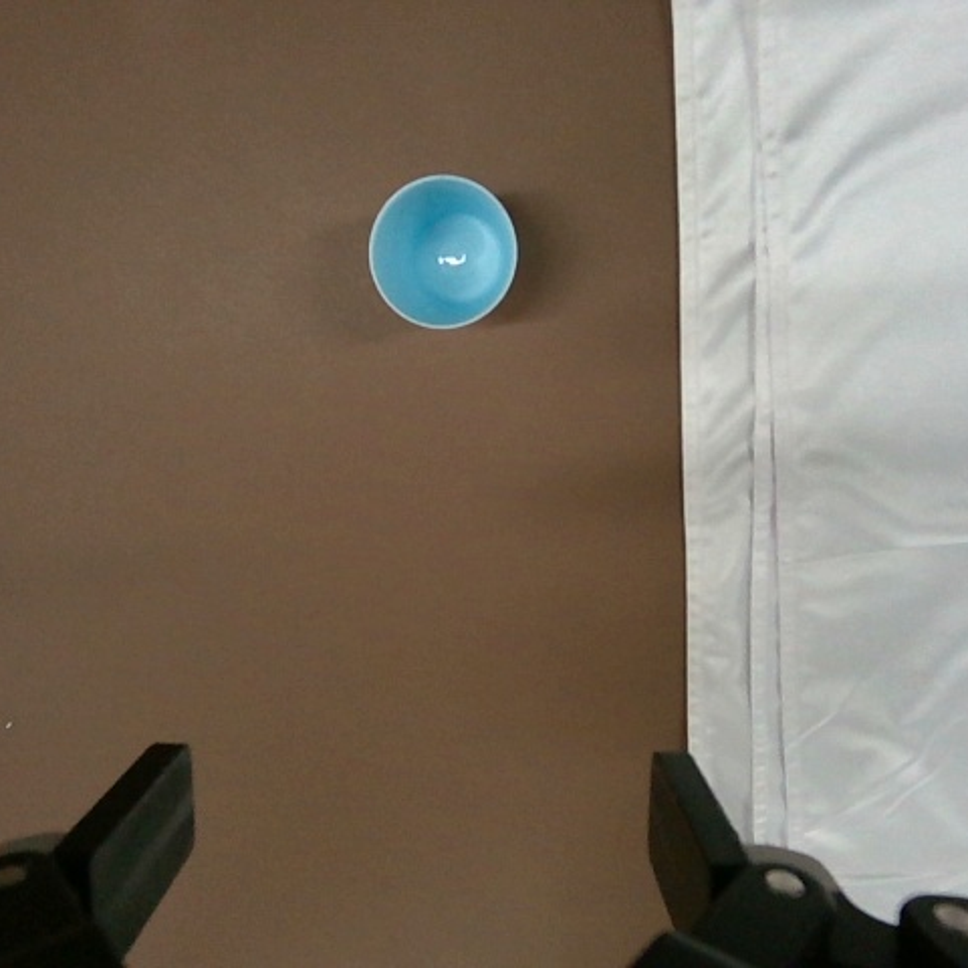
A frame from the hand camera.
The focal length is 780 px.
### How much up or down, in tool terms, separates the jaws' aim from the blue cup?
up by 18.1 cm

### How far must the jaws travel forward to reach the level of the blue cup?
about 32.6 cm

